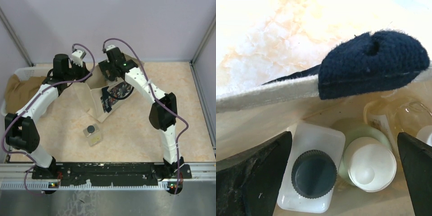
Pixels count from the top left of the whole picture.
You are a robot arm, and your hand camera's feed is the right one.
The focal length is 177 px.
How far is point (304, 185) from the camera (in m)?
0.14
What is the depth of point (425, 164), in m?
0.10
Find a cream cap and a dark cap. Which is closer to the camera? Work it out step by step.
Cream cap: pixel (370, 164), depth ≈ 16.7 cm
Dark cap: pixel (313, 173), depth ≈ 14.4 cm
Depths: 14.4 < 16.7
Closer to the camera: dark cap
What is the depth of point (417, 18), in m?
0.34
